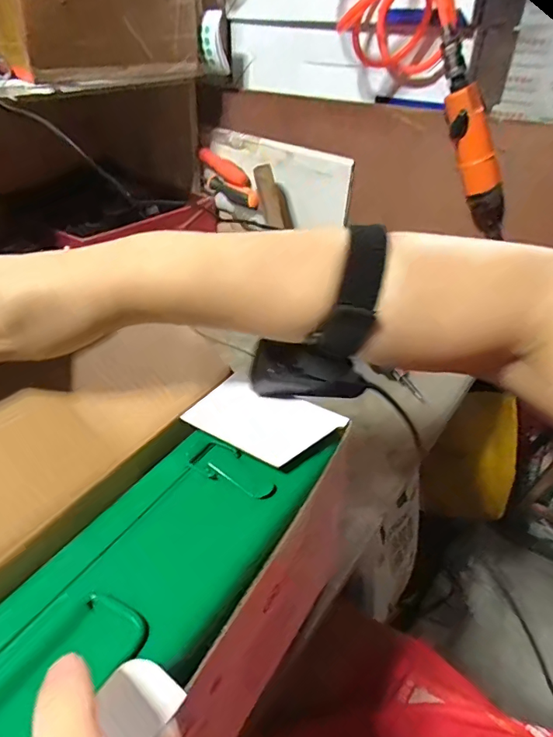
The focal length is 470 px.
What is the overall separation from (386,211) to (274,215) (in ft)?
0.520

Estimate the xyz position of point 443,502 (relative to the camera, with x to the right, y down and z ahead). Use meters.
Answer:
(0.341, 0.273, 0.955)

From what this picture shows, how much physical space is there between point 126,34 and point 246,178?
0.802 feet

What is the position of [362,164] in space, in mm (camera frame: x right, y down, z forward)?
(118, -279, 642)

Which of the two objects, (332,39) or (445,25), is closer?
(445,25)

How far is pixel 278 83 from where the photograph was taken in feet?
2.201

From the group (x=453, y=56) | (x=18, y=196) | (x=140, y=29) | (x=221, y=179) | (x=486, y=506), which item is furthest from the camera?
(x=486, y=506)

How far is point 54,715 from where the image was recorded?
0.427ft

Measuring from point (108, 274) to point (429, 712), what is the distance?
0.470 m

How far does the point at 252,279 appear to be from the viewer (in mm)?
230

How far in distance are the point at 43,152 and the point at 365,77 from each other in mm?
490

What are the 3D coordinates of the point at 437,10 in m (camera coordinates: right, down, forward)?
(0.163, -0.364, 0.475)

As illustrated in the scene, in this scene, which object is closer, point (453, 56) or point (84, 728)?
point (84, 728)

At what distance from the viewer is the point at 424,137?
560 mm

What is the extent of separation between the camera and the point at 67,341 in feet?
0.745

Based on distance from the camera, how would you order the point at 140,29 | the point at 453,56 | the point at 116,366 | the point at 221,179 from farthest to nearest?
the point at 221,179
the point at 140,29
the point at 453,56
the point at 116,366

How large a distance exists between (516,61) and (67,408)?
125.6cm

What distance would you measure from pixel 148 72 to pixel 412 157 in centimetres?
34.7

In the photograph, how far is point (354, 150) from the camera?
25.10 inches

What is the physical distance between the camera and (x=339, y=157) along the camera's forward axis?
2.093ft

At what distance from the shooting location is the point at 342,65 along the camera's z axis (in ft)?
1.918

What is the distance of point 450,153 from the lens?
0.540 m

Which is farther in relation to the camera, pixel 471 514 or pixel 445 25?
pixel 471 514
